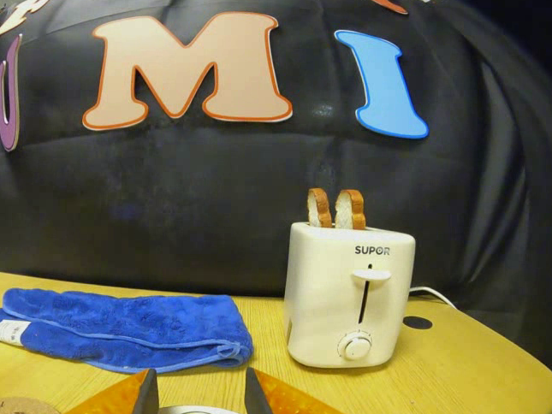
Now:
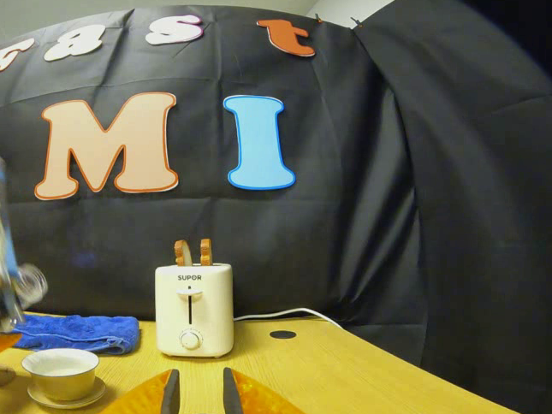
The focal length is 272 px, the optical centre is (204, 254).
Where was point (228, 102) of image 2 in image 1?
[339, 34]
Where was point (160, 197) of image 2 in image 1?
[267, 129]
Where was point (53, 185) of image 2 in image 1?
[110, 110]
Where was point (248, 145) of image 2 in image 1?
[374, 83]
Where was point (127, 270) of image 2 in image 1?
[218, 227]
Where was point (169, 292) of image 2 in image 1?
[329, 272]
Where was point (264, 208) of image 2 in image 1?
[399, 159]
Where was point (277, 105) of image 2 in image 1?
[394, 49]
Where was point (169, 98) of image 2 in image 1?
[268, 20]
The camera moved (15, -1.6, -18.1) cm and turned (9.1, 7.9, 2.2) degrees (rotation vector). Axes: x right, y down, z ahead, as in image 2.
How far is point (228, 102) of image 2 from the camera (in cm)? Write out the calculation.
Match in image 1: (339, 34)
Lens distortion: too large to triangulate
Depth ≈ 63.4 cm
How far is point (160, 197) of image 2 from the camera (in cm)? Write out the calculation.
Match in image 1: (267, 129)
Lens distortion: too large to triangulate
Depth ≈ 64.2 cm
